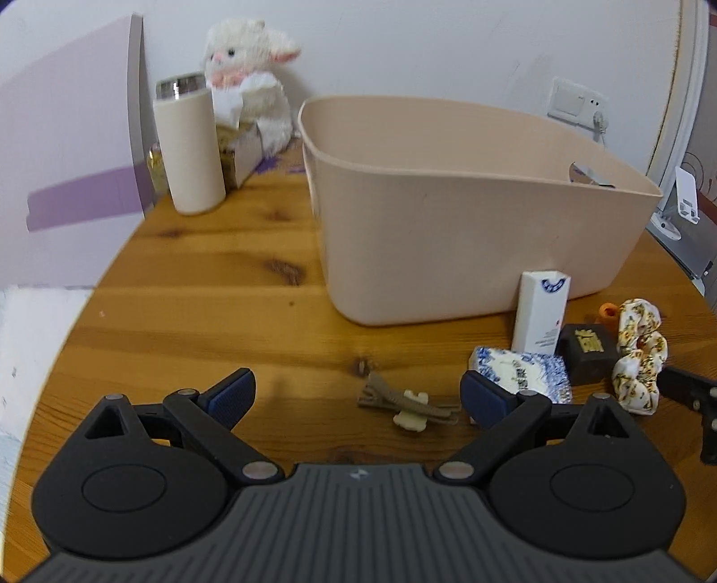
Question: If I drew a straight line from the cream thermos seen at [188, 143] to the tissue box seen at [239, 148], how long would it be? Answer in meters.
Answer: 0.091 metres.

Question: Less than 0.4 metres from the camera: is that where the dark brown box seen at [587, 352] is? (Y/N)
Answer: Y.

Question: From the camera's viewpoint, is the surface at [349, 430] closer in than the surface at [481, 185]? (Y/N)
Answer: N.

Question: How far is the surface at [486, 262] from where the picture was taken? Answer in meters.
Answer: 0.189 metres.

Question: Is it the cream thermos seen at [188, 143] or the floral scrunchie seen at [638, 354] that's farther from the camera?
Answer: The cream thermos.

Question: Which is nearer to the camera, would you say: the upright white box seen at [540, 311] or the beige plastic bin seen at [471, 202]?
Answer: The beige plastic bin.

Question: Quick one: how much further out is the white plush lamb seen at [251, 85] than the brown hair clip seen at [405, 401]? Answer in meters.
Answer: 0.200 metres.

